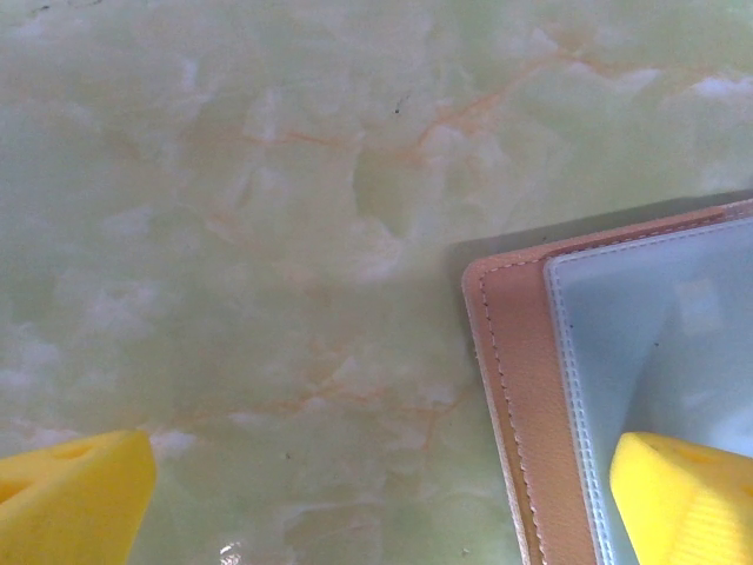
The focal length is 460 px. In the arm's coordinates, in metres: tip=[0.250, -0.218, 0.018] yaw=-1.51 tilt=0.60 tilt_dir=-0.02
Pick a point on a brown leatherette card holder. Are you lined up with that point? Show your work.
Brown leatherette card holder: pixel (502, 285)
Going straight down, the gripper lands at: (380, 420)
Gap right in the image ≈ 0.027 m
Gap up in the image ≈ 0.029 m
Image right, in the arm's axes = (cos(yaw), sin(yaw)) = (cos(-1.51), sin(-1.51)) = (0.061, -0.998)
Image up, in the arm's axes = (-sin(yaw), cos(yaw)) = (0.998, 0.061)
Move = gap right * image right + gap up * image up = 0.027 * (0.061, -0.998) + 0.029 * (0.998, 0.061) = (0.031, -0.025) m
Target = tip + move = (0.250, -0.218) + (0.031, -0.025) = (0.281, -0.243) m
Length of the move = sqrt(0.031^2 + (-0.025)^2) = 0.040 m
Lined up (within 0.02 m)? 0.040 >= 0.02, so no
